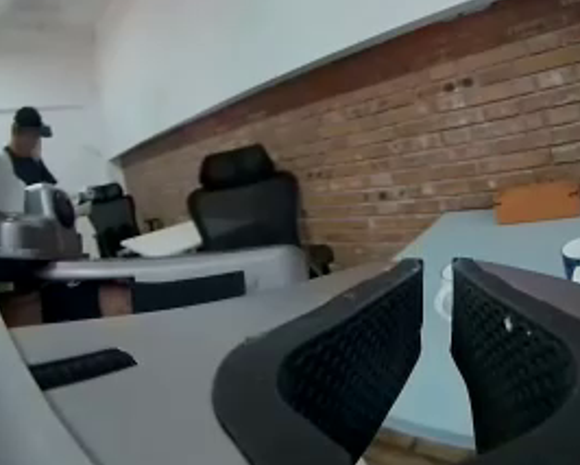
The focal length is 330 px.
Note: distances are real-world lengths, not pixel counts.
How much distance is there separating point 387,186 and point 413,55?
1.710ft

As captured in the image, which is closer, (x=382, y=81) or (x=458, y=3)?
(x=458, y=3)

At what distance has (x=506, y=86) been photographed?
76.1cm

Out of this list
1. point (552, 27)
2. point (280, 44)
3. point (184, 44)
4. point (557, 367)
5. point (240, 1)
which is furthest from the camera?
point (184, 44)

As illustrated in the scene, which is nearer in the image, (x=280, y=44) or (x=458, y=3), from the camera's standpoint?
(x=458, y=3)

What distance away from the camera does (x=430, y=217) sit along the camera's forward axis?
1.16 metres

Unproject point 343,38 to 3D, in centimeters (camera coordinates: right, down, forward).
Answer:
(14.8, -66.0, 101.4)

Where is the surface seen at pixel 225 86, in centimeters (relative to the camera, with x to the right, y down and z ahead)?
(-37.3, -72.3, 168.9)

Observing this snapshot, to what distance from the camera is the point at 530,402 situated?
68mm

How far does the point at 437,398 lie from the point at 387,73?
1040mm

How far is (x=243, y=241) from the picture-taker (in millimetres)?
1706

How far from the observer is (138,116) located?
297.5cm

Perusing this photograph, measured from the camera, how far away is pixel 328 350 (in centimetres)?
8.6

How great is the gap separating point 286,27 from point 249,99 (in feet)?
2.00

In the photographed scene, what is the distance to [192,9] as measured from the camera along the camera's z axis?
1797 millimetres

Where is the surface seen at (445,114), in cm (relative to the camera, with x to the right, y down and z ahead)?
(50.1, -37.0, 95.7)

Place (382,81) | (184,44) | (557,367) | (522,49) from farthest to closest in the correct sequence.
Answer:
(184,44)
(382,81)
(522,49)
(557,367)

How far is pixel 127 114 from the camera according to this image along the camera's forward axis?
3.26m

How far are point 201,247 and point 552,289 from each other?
5.815 feet

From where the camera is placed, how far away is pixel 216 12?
1593 millimetres

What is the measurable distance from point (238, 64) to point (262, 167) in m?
0.52

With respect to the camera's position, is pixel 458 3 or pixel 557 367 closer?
pixel 557 367

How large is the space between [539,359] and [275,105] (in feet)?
5.56
